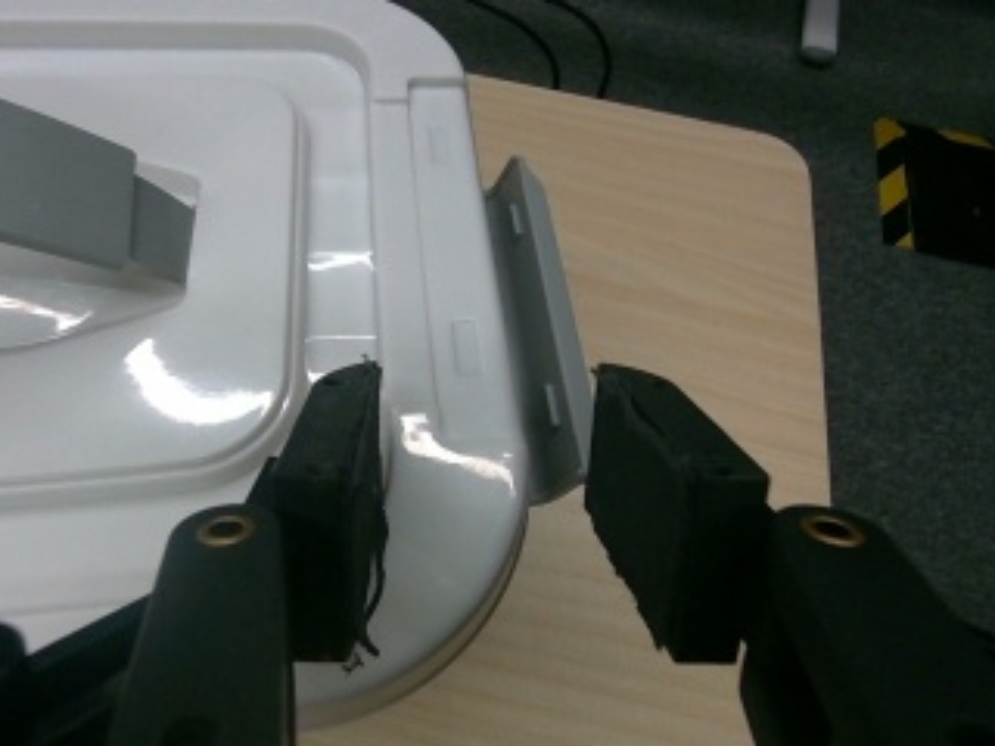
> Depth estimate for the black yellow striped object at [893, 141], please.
132.6 centimeters
